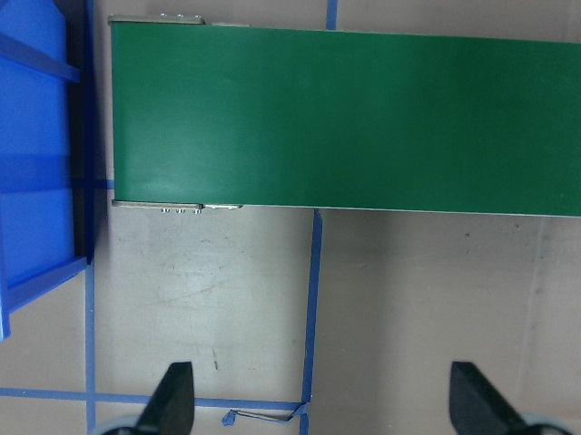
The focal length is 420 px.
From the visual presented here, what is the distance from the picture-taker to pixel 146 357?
0.46 meters

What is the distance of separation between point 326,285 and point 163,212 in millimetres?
189

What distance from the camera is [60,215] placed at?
1.345 ft

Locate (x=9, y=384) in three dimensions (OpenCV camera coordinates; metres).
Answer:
(-0.315, 0.185, 0.466)

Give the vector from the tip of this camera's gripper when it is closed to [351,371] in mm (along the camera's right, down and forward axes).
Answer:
(53, 112, 309)

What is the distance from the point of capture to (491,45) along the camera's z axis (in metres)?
0.36

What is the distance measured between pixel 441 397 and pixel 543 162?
0.28m

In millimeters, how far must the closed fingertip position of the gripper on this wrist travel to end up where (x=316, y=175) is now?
230

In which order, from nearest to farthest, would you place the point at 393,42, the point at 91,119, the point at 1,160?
the point at 1,160 → the point at 393,42 → the point at 91,119

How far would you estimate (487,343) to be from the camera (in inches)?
18.38

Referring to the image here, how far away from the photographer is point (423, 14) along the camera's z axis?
1.367 feet

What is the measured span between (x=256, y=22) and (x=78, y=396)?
44.6 cm

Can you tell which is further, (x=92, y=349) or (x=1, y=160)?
(x=92, y=349)

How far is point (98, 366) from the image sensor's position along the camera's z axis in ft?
1.52

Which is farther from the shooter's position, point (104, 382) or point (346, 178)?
point (104, 382)

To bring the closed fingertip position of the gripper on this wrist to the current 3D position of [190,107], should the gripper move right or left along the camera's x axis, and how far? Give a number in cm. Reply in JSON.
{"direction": "left", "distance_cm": 10.0}

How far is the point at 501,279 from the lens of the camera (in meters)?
0.46

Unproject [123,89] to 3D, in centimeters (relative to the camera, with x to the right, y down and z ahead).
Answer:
(-14.4, -11.0, 35.6)

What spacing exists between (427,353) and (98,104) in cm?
43.8

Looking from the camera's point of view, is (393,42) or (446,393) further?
(446,393)

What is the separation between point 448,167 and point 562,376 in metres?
0.30

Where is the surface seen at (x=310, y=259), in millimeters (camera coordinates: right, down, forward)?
(18, 43, 451)

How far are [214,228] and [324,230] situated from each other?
11.6cm

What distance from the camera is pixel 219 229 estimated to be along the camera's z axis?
0.45 meters

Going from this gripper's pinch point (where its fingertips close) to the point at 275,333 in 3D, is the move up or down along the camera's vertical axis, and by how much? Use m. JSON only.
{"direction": "down", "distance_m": 0.068}

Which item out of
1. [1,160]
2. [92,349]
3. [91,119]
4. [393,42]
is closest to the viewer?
[1,160]

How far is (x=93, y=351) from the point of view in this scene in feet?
1.51
